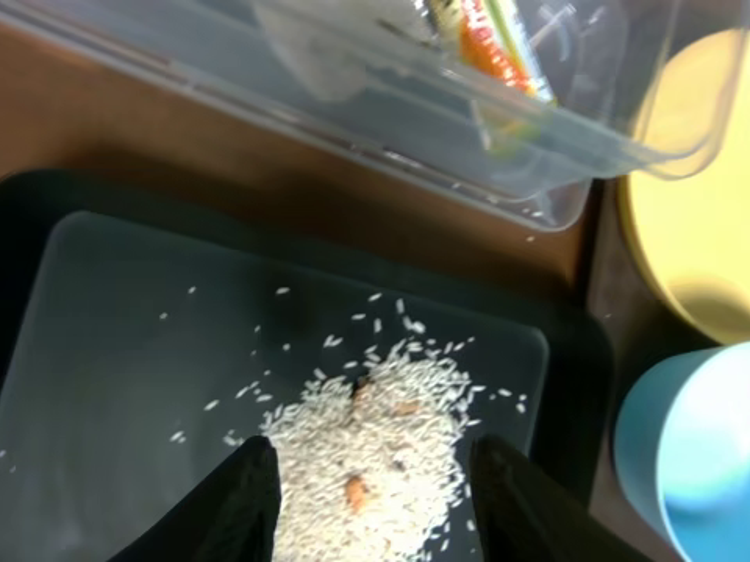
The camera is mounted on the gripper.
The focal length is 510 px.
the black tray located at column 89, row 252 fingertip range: 18.2 centimetres
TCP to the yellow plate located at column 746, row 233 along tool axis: 21.1 centimetres
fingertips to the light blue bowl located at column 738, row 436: 29.1 centimetres
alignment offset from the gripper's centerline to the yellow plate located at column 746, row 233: 22.4 centimetres right and 3.3 centimetres down
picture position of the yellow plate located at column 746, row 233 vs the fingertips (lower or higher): higher
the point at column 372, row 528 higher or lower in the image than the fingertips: lower
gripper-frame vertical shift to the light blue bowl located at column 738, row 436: 13.3 centimetres down
